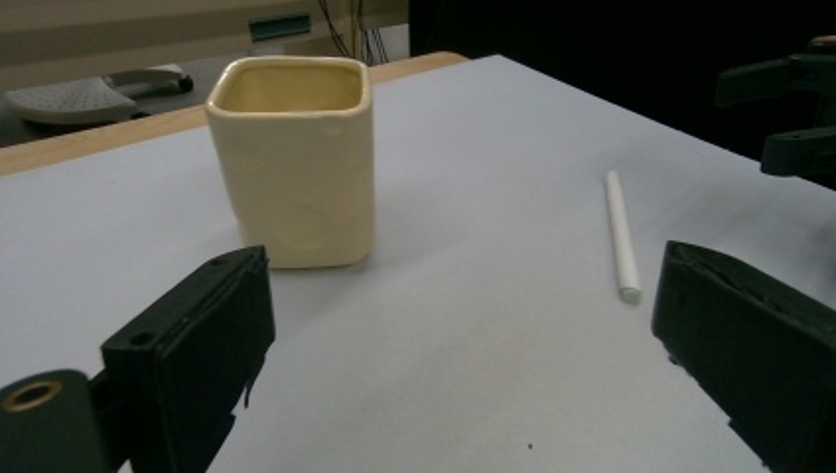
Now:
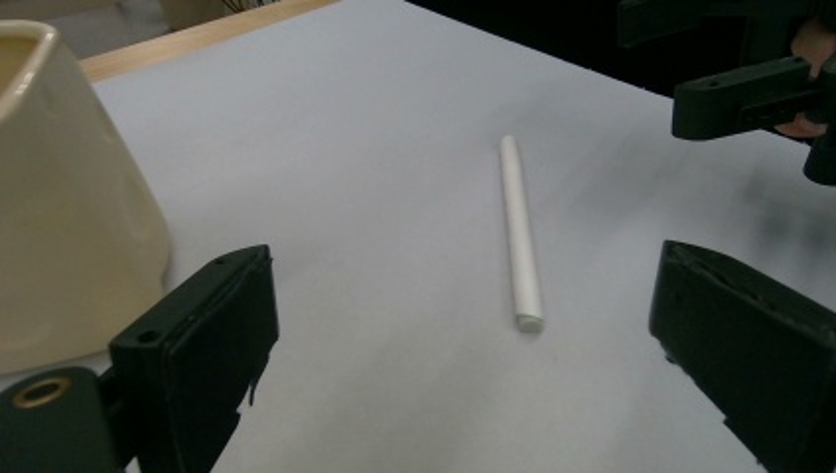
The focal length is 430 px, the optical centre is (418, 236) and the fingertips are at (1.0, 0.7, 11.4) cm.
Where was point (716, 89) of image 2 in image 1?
[798, 140]
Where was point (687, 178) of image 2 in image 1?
[765, 222]
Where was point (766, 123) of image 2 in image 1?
[831, 169]
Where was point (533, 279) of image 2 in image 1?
[634, 265]
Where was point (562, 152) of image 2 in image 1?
[657, 190]
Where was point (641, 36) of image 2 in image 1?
[735, 99]
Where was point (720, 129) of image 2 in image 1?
[799, 169]
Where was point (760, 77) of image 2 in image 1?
[831, 135]
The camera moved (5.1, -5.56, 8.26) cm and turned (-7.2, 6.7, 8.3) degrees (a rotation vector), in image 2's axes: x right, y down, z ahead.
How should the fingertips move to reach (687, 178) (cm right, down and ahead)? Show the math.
Same point in image 1: (765, 222)
Lens distortion: small
Corrected for the turn = (765, 222) rotated by (7.2, -6.7, -8.3) degrees = (685, 127)
Parallax in y = 127 - 178 = -51 px
Pixels from centre = 127 - 236 = -109 px
Depth = (focal length × move down - pixels from centre × move ahead) / parallax = (430 × (-5.56) - (-109) × 8.26) / (-51) = (-2390.8 - (-900.34)) / (-51) = -1490.46 / (-51) = 29.2 cm
Right of the camera = (x - centre x) × depth / focal length = (687 - 418) × 29.2 / 430 = 18.3 cm
Down from the camera = (y - centre y) × depth / focal length = (178 - 236) × 29.2 / 430 = -3.9 cm
From the fingertips = (right, down, depth) - fingertips = (18.3, -3.9, 29.2) - (1.0, 0.7, 11.4) = (17.3, -4.6, 17.8) cm
Between the fingers? no
